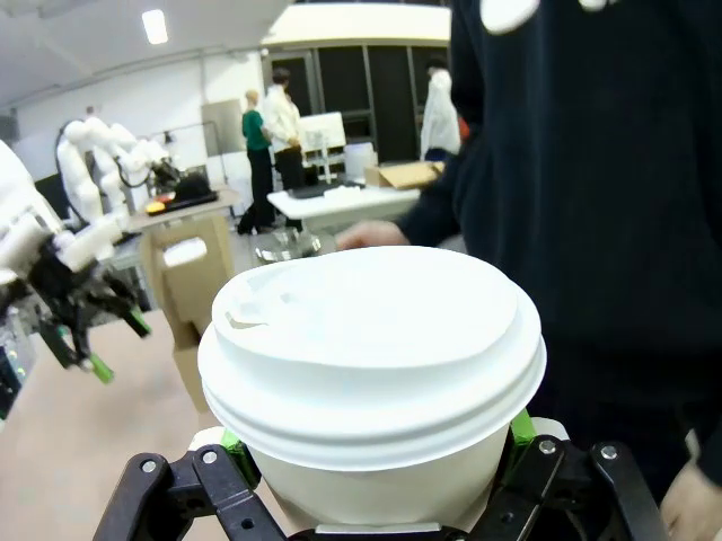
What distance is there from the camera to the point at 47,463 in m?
0.390

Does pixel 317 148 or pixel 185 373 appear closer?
pixel 185 373

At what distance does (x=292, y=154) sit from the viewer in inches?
163.23

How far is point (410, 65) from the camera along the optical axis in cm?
618.3

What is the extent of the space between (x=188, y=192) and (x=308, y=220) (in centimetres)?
85.0

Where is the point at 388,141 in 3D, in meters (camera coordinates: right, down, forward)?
(0.475, -2.300, 6.488)

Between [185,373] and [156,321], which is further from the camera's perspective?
[156,321]

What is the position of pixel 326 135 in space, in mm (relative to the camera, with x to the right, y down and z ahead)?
(-408, -1804, 4873)

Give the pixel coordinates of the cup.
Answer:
[372, 373]

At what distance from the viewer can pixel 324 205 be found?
1591 mm

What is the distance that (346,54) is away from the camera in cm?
582.4

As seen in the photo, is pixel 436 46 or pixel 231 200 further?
pixel 436 46

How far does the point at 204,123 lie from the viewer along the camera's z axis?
5532mm

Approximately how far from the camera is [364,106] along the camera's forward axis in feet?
20.315

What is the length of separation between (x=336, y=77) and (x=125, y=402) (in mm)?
6352

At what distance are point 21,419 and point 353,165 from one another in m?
4.467

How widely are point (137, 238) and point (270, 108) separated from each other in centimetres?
229.4

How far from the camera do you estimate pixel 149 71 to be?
500.0 cm
